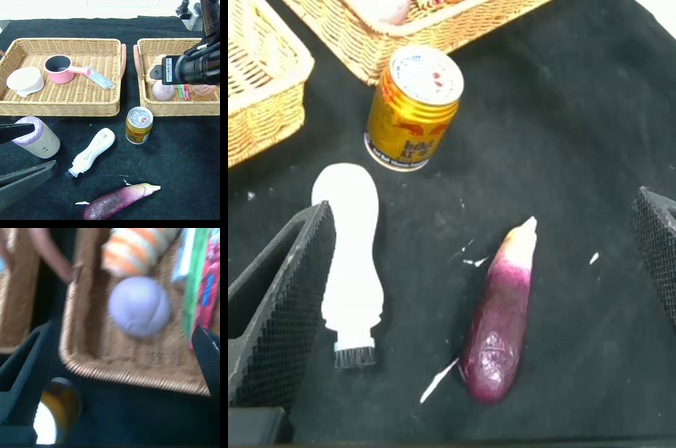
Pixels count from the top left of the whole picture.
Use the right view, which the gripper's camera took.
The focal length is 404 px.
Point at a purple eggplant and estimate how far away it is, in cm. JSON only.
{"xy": [503, 310], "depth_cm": 29.3}
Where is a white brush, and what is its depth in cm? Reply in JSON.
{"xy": [349, 269], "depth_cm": 27.9}
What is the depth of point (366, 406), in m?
0.264
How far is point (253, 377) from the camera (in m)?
0.072
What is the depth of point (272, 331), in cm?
7.9
